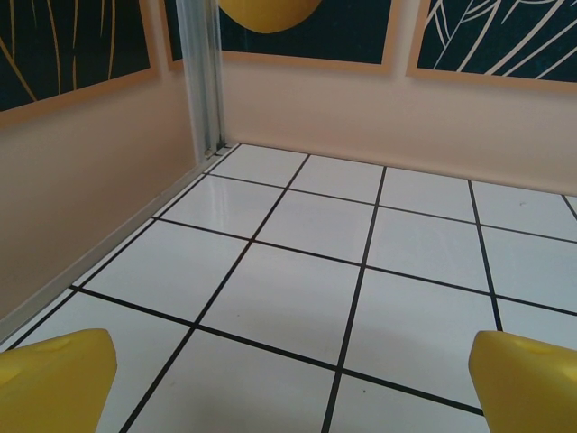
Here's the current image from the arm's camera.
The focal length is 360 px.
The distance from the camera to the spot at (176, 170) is 0.487 m.
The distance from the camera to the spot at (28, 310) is 0.249 m.
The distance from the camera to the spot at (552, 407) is 0.068 m.
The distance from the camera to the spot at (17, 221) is 0.285 m.
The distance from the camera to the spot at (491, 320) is 0.251 m.
